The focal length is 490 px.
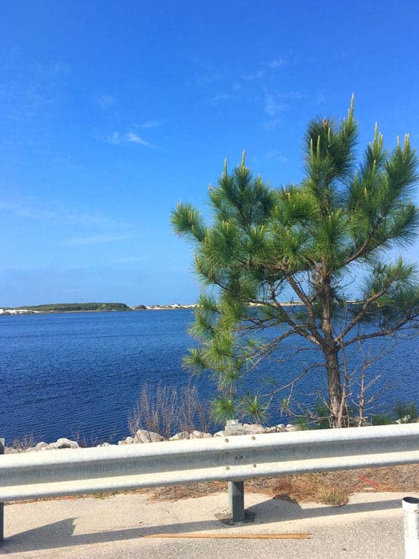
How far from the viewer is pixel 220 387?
21.7 feet

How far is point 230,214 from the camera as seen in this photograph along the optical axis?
6886 mm

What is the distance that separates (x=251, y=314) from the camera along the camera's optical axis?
705 centimetres

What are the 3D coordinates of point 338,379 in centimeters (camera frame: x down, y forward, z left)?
(140, 685, -182)

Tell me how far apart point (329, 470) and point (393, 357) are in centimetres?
2010

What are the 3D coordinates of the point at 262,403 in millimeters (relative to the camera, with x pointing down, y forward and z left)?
(1951, 7670, -827)

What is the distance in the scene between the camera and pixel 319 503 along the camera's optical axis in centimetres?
408

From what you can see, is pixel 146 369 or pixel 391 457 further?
pixel 146 369

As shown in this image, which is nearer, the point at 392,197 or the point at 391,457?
the point at 391,457

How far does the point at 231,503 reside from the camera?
149 inches

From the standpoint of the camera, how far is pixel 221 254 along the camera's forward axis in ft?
19.8

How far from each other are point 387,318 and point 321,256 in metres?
1.94

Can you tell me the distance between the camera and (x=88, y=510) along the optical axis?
13.4 ft

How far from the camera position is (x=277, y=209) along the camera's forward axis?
6.16 metres

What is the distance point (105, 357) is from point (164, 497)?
30.7 meters

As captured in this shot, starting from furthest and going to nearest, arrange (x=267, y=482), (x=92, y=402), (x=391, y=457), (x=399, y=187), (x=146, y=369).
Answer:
(x=146, y=369), (x=92, y=402), (x=399, y=187), (x=267, y=482), (x=391, y=457)

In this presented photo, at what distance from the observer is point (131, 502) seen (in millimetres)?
4256

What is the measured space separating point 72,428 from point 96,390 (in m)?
6.20

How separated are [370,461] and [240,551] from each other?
4.00 feet

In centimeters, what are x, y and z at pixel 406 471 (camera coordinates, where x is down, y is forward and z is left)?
(195, 496, -200)

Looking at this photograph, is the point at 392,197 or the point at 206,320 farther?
the point at 206,320

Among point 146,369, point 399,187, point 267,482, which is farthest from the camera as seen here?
point 146,369

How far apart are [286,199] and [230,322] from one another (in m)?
1.87
